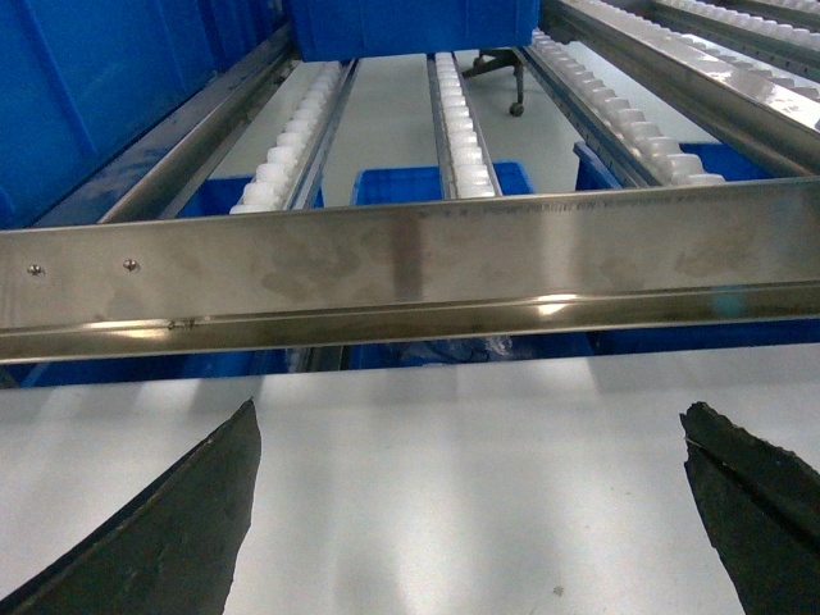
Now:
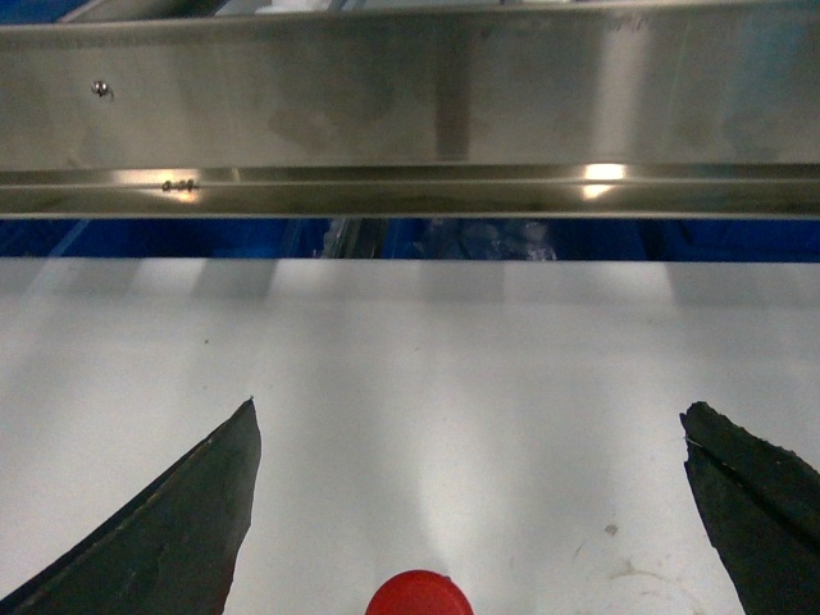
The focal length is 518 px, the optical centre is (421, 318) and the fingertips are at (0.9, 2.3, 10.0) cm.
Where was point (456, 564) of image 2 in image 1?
out of view
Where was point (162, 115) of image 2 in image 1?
[177, 281]
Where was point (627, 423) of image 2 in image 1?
[565, 497]
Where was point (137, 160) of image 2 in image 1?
[153, 313]
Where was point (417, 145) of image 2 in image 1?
[378, 292]
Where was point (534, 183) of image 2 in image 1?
[474, 311]
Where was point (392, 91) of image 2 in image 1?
[357, 257]
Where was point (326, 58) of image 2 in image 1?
[306, 237]
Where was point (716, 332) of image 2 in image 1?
[630, 413]
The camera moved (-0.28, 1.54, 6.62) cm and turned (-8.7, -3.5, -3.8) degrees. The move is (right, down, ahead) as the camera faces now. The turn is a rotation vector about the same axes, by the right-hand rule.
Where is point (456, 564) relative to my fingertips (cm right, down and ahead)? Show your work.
Match in image 1: out of view, so can't triangulate
Depth by eye: about 24.3 cm
Right of the camera = (x - centre x) * depth / focal length = (456 - 421) * 24.3 / 518 = 1.6 cm
Down from the camera = (y - centre y) * depth / focal length = (564 - 318) * 24.3 / 518 = 11.5 cm
Offset = (right, down, depth) - fingertips = (1.6, 11.5, 24.3) - (0.9, 2.3, 10.0) = (0.7, 9.2, 14.3) cm
Would closing now pinch that exact spot? no
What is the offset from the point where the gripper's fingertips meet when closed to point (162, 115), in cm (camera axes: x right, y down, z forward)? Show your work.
Match in image 1: (177, 281)
Lens distortion: small
Without the rotation = (177, 281) rotated by (8.7, 3.5, 3.8) degrees = (215, 187)
Parallax in y = 187 - 115 = 72 px
Pixels from centre = 187 - 318 = -131 px
Depth = (focal length * move down - pixels from centre * move ahead) / parallax = (518 * 1.54 - (-131) * 6.62) / 72 = (797.72 - (-867.22)) / 72 = 1664.94 / 72 = 23.1 cm
Right of the camera = (x - centre x) * depth / focal length = (162 - 421) * 23.1 / 518 = -11.6 cm
Down from the camera = (y - centre y) * depth / focal length = (115 - 318) * 23.1 / 518 = -9.1 cm
Offset = (right, down, depth) - fingertips = (-11.6, -9.1, 23.1) - (0.9, 2.3, 10.0) = (-12.5, -11.4, 13.1) cm
Would closing now pinch that exact spot? no
